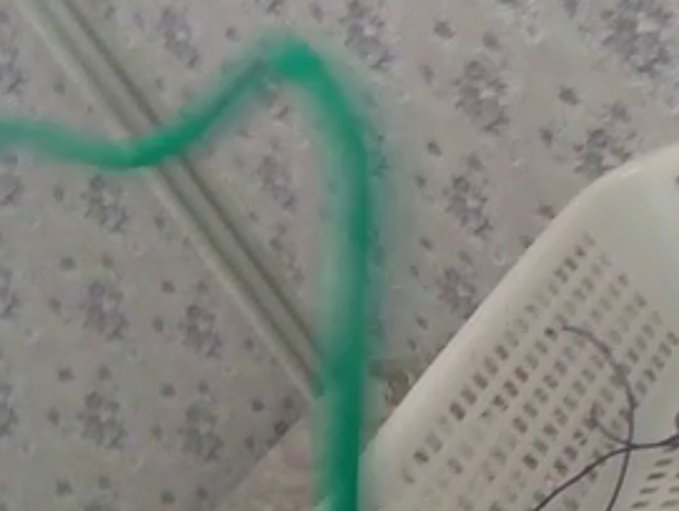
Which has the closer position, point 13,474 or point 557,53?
point 557,53

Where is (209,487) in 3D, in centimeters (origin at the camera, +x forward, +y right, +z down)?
(81.1, -10.9, 19.5)

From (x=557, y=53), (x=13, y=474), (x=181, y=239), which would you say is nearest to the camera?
(x=557, y=53)

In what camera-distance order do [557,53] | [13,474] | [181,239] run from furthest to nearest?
1. [181,239]
2. [13,474]
3. [557,53]

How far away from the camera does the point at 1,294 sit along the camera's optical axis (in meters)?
0.742

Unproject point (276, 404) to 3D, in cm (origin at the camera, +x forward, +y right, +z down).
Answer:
(86.4, -5.5, 13.3)

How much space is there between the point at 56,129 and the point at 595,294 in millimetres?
475

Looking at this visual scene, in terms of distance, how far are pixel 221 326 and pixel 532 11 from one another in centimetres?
41.2

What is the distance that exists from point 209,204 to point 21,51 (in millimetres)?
184

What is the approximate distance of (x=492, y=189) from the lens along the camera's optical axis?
64.1 cm

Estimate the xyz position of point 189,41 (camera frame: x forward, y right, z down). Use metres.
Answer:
(0.749, -0.110, -0.156)

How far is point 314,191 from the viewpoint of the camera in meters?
0.760

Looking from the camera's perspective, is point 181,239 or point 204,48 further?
point 181,239

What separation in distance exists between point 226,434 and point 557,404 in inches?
17.08

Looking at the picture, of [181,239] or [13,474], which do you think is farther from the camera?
[181,239]

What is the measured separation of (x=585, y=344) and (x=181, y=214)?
44.7cm

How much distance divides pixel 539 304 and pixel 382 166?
24.9cm

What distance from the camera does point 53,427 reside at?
29.30 inches

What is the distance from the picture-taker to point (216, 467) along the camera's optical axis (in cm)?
81.7

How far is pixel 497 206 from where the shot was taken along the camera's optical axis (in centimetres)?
64.6

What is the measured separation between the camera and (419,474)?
15.80 inches

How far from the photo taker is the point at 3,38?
0.780m

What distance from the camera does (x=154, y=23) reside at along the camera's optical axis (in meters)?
0.766
